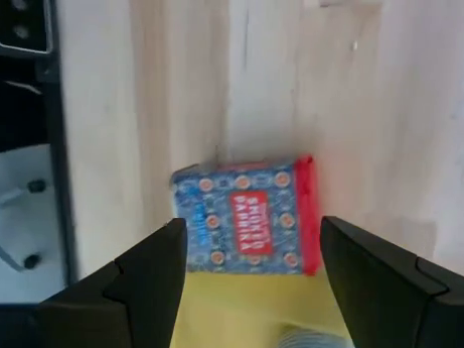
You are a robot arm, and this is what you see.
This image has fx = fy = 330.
### Determine whether the gripper is lined up with the red-and-blue patterned tin at 247,231 to a tolerance of 0.02 meters.
[A] Yes
[B] No
B

### After a 0.027 meters push forward along its pointing axis, is the end effector still shy of the red-and-blue patterned tin at 247,231?
[A] No
[B] Yes
B

